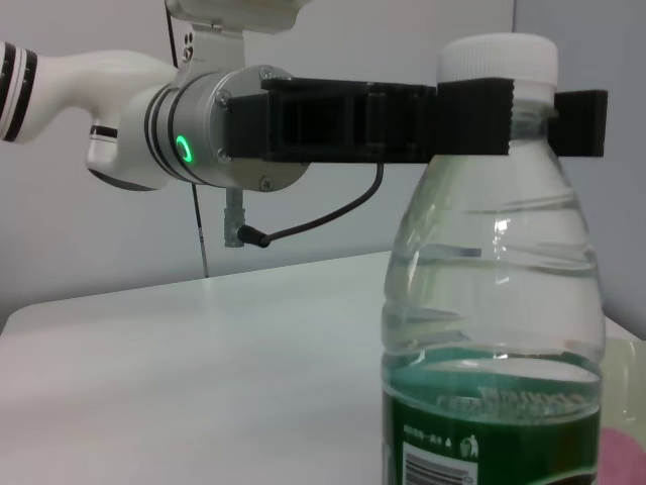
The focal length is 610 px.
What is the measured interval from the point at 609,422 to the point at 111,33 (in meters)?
0.583

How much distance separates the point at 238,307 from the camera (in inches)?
26.46

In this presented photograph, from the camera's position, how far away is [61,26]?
0.621m

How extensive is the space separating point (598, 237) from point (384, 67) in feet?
1.000

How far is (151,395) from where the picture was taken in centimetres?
52.5

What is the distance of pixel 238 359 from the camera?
0.574 m

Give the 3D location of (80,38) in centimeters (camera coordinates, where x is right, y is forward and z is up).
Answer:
(-25.5, 63.0, 20.9)

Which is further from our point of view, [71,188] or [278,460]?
[71,188]

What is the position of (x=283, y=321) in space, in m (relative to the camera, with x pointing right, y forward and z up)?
(-0.049, 0.636, -0.081)

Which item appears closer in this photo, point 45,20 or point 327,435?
point 327,435

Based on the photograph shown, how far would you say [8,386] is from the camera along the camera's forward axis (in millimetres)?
548

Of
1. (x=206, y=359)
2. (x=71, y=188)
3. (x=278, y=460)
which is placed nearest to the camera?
(x=278, y=460)

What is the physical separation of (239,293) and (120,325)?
13.3 cm

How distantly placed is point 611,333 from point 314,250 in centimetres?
35.8

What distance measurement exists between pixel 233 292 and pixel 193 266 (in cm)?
7.6

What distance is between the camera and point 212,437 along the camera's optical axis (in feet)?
1.546

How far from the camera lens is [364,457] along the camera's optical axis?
1.449 ft

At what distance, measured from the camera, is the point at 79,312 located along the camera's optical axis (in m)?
0.677

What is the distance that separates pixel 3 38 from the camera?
610 mm

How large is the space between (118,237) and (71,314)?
3.96 inches

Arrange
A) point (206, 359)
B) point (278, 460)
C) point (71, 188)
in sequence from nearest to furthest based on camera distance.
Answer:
point (278, 460)
point (206, 359)
point (71, 188)

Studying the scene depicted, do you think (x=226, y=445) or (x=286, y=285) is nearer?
(x=226, y=445)

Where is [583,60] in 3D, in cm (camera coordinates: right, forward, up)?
(25.8, 62.7, 18.7)
